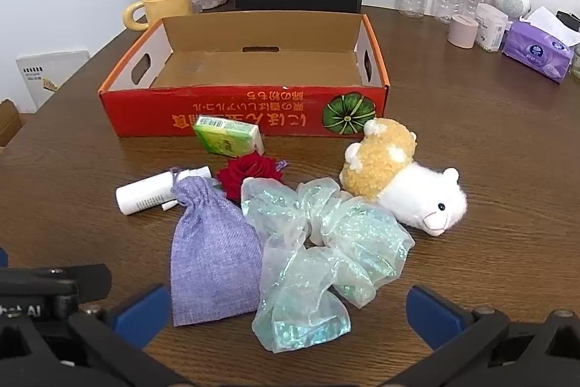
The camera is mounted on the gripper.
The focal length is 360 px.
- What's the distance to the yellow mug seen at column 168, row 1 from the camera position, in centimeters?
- 58.6 centimeters.
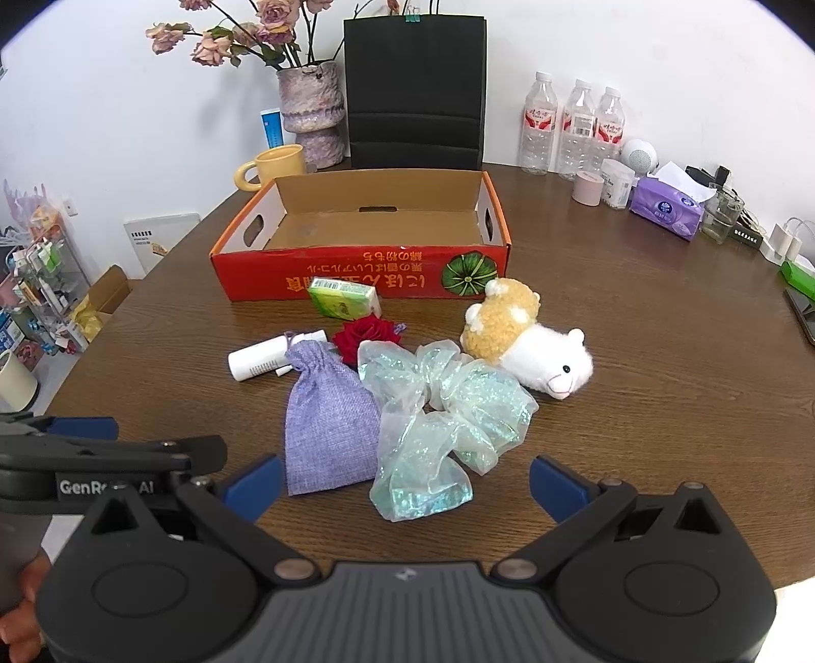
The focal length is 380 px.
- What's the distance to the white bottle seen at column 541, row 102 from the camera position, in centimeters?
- 56.4 centimeters.
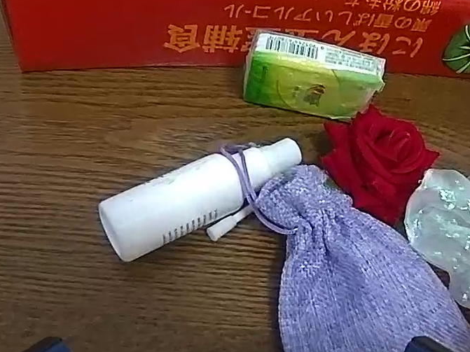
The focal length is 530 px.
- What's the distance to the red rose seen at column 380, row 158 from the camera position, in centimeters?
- 23.4 centimeters.
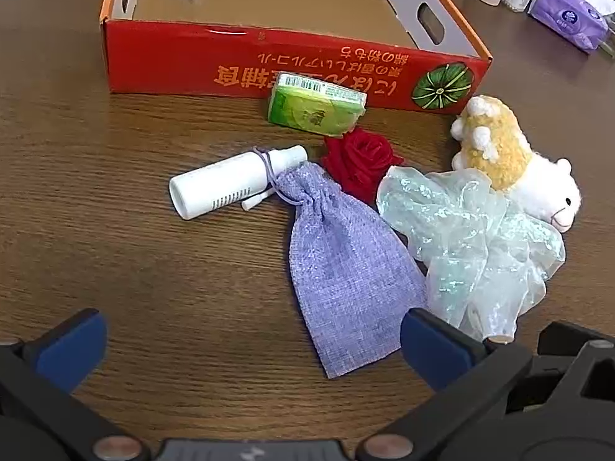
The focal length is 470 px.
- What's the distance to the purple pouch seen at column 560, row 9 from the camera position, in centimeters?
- 60.8 centimeters.
